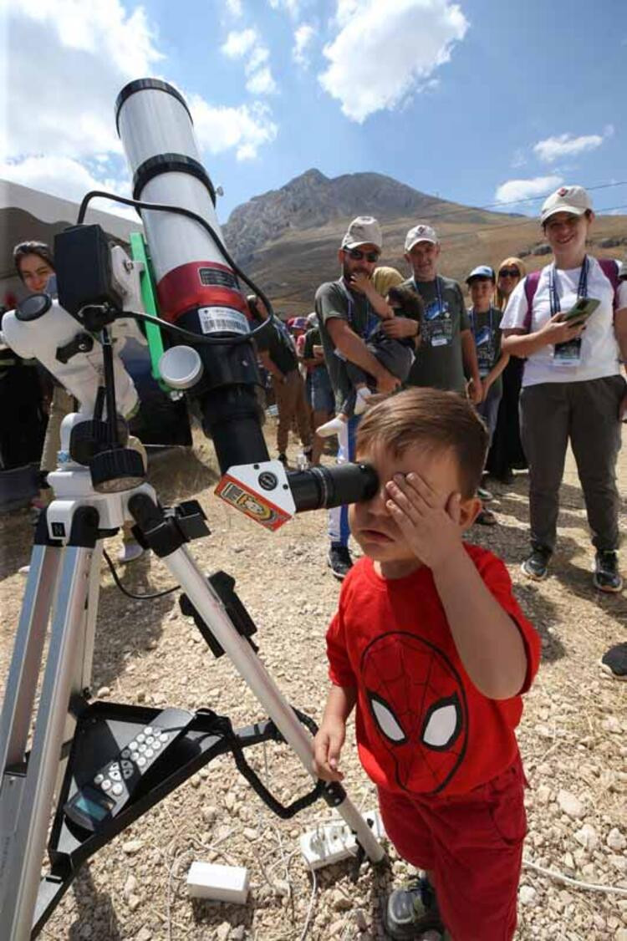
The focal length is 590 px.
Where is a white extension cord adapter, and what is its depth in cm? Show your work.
Position in the image: (336, 841)
Opposite edges: (303, 853), (381, 821)
Span in pixels = √((381 - 303)² + (853 - 821)²) = 84 px
Physical span ≈ 21.6 cm
Distance from the camera = focal length · physical span / span in pixels = 590 · 21.6 / 84 = 151.7 cm
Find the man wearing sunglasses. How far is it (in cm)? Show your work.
Position in the image: (349, 345)
Opposite edges: (338, 577), (358, 216)
Span in pixels = √((358 - 338)² + (577 - 216)²) = 362 px
Physical span ≈ 158.1 cm
Distance from the camera = focal length · physical span / span in pixels = 590 · 158.1 / 362 = 257.7 cm
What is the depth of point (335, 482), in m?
0.96
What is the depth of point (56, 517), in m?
1.01
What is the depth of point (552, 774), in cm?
171.6
